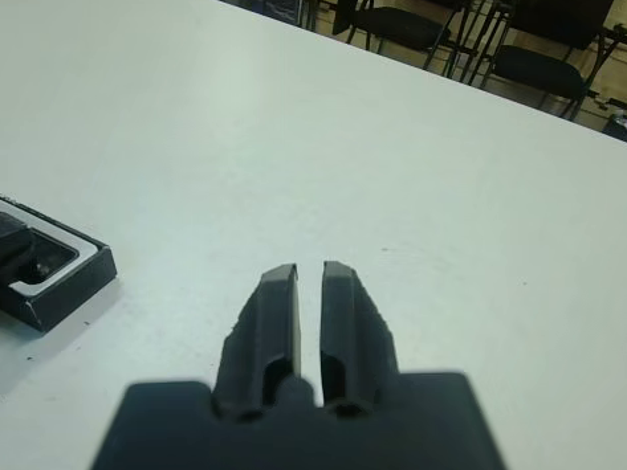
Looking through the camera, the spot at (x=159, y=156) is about 31.7 cm away.
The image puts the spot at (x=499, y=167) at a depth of 40.8 cm.
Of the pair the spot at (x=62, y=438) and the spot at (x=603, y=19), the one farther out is the spot at (x=603, y=19).
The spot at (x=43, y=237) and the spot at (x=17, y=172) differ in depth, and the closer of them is the spot at (x=43, y=237).
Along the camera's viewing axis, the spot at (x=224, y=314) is 21.1 cm out.
